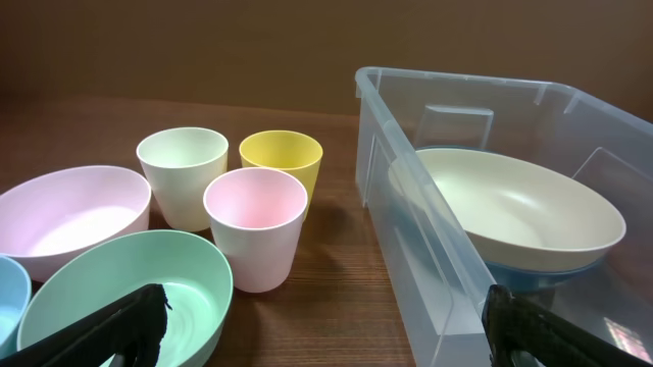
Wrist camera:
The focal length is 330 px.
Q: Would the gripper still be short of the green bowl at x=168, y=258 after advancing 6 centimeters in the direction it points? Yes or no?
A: yes
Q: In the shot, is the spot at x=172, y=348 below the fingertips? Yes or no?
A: yes
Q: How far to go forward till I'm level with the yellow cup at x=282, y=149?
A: 25.2 centimeters
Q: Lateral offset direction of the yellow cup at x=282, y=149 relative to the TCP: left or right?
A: left
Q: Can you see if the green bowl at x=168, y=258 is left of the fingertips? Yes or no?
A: yes
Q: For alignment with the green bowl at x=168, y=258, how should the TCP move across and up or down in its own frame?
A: left by 12.6 centimeters / down by 9.6 centimeters
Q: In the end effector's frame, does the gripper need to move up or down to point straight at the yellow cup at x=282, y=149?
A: down
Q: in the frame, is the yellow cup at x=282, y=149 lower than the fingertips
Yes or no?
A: no
